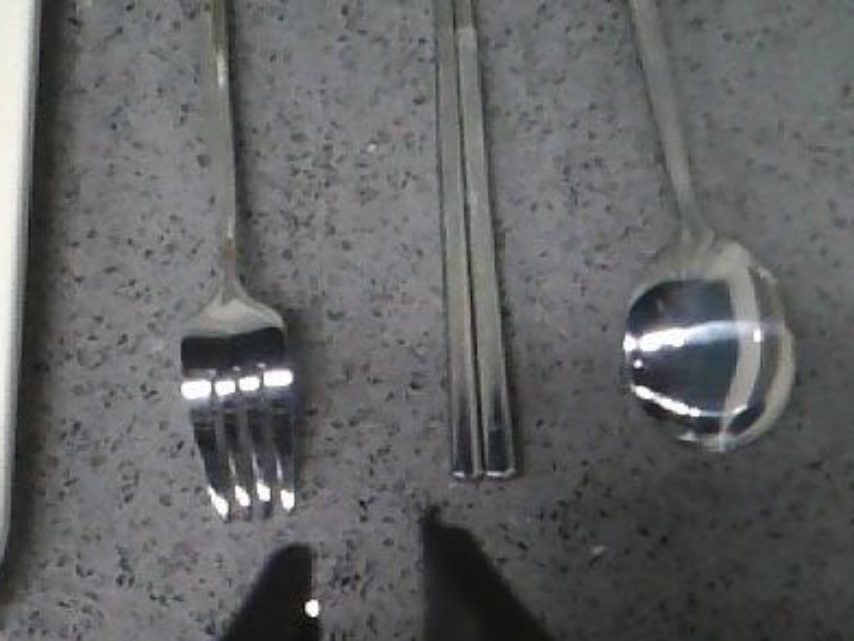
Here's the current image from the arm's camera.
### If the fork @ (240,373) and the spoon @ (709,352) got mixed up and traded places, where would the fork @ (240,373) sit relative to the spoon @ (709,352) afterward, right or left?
right

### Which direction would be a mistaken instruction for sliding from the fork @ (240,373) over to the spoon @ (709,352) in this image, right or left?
left

